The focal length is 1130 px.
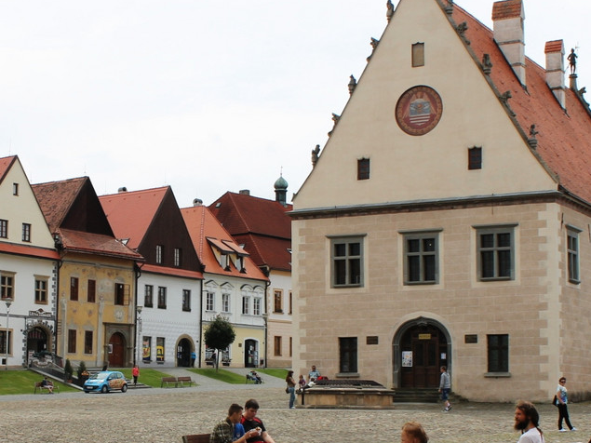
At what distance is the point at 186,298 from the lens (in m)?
77.9

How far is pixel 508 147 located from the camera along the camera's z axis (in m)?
41.6

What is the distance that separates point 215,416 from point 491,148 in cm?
1526

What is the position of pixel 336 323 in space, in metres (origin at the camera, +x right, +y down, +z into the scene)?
(1.57, 3.93, 43.73)

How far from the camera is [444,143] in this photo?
42.5 metres

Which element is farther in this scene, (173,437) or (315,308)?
(315,308)

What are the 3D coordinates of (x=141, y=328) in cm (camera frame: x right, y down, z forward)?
(-1003, 697, 7333)

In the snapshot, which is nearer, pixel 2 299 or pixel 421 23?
pixel 421 23

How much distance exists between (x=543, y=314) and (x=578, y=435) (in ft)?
39.5

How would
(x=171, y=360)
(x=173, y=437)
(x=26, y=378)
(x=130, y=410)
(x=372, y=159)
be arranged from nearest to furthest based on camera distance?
1. (x=173, y=437)
2. (x=130, y=410)
3. (x=372, y=159)
4. (x=26, y=378)
5. (x=171, y=360)

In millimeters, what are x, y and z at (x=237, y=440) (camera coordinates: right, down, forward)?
(-839, 3197, 16408)

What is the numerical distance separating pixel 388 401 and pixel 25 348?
32591mm

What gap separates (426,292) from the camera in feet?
138

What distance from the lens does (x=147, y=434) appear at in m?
28.0

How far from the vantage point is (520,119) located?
143 ft

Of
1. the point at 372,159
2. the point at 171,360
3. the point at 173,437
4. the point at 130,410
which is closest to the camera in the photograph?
the point at 173,437

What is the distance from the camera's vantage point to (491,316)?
1621 inches

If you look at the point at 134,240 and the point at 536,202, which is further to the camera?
the point at 134,240

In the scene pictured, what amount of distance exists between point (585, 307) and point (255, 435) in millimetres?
29598

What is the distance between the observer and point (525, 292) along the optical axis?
1600 inches

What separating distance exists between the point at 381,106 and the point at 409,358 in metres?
9.67

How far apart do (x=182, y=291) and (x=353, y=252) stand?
3534cm

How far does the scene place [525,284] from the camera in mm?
40691
